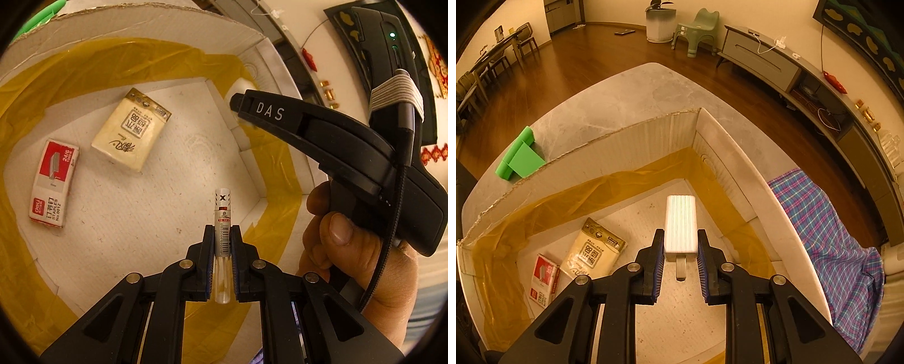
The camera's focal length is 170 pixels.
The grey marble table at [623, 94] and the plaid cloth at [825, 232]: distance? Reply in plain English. 47.3 cm or so.
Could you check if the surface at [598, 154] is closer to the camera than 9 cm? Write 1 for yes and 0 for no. 0
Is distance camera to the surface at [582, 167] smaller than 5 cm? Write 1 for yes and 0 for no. 0
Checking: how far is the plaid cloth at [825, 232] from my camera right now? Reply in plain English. Somewhere near 22.0 cm.
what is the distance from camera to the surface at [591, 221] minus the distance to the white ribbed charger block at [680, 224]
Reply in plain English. It's 6.5 cm farther away.
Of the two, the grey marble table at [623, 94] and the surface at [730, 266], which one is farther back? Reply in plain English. The grey marble table at [623, 94] lies farther out.
